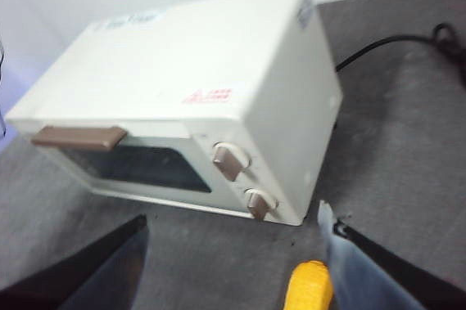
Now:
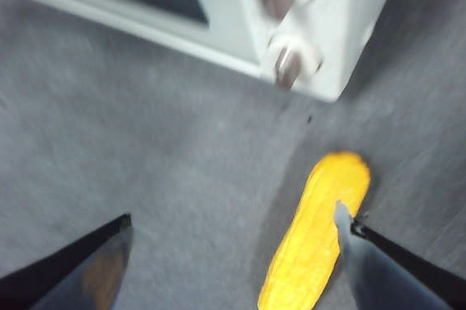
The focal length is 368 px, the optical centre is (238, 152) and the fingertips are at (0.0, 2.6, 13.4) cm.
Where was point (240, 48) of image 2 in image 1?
[233, 202]
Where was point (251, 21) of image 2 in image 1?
[229, 184]
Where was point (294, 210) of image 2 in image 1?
[282, 307]
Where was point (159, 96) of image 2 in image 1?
[190, 246]
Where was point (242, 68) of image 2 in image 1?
[240, 215]
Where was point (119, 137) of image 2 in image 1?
[163, 281]
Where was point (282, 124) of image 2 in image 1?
[274, 251]
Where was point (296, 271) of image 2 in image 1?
out of view
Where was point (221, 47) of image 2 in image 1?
[223, 204]
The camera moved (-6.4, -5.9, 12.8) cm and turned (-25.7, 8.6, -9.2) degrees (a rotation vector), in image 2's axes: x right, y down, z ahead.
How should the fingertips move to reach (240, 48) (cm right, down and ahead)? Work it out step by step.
Same point in image 1: (233, 202)
Lens distortion: small
With the camera's turn undone = (233, 202) rotated by (25.7, -8.6, 9.2) degrees = (181, 26)
Shift in x = 181 - 240 = -59 px
Pixels from centre = 181 - 238 = -57 px
Depth = (focal length · move right - pixels from centre · move ahead) / shift = (368 · (-6.4) - (-57) · 12.8) / (-59) = (-2355.2 - (-729.6)) / (-59) = -1625.6 / (-59) = 27.6 cm
Right of the camera = (x - centre x) · depth / focal length = (240 - 238) · 27.6 / 368 = 0.1 cm
Down from the camera = (y - centre y) · depth / focal length = (48 - 152) · 27.6 / 368 = -7.8 cm
From the fingertips = (right, down, depth) - fingertips = (0.1, -7.8, 27.6) - (0.0, 2.6, 13.4) = (0.1, -10.4, 14.2) cm
Between the fingers? no
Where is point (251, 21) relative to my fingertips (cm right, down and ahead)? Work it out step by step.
Same point in image 1: (229, 184)
Lens distortion: small
With the camera's turn undone = (229, 184) rotated by (25.7, -8.6, 9.2) degrees = (179, 5)
Shift in x = 179 - 251 = -72 px
Pixels from centre = 179 - 238 = -59 px
Depth = (focal length · move right - pixels from centre · move ahead) / shift = (368 · (-6.4) - (-59) · 12.8) / (-72) = (-2355.2 - (-755.2)) / (-72) = -1600 / (-72) = 22.2 cm
Right of the camera = (x - centre x) · depth / focal length = (251 - 238) · 22.2 / 368 = 0.8 cm
Down from the camera = (y - centre y) · depth / focal length = (21 - 152) · 22.2 / 368 = -7.9 cm
From the fingertips = (right, down, depth) - fingertips = (0.8, -7.9, 22.2) - (0.0, 2.6, 13.4) = (0.8, -10.5, 8.8) cm
Between the fingers? no
